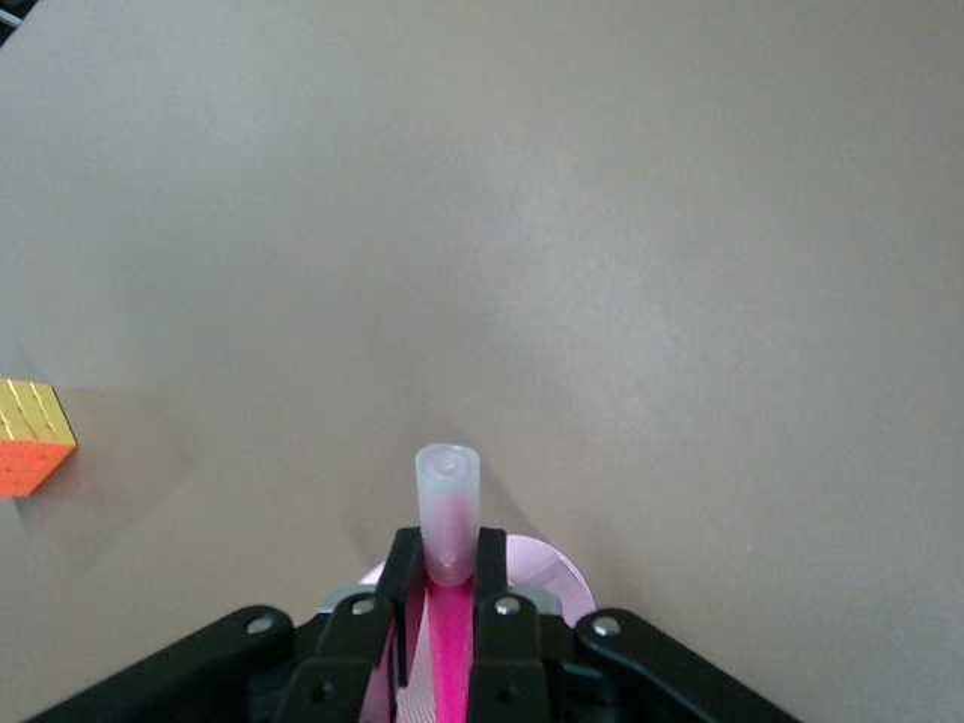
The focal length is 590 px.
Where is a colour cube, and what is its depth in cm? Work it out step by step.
Location: (33, 437)
Edges: (38, 383), (38, 487)
Span in the image = 487 - 383 = 104 px
True span ≈ 7.6 cm
Depth = focal length * true span / span in the image = 590 * 7.6 / 104 = 43.1 cm
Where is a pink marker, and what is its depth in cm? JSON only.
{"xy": [448, 505], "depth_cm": 13.9}
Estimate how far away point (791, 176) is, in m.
0.279
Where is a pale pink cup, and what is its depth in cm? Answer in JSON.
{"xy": [546, 573], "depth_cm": 26.3}
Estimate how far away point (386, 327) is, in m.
0.345
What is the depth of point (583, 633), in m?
0.110
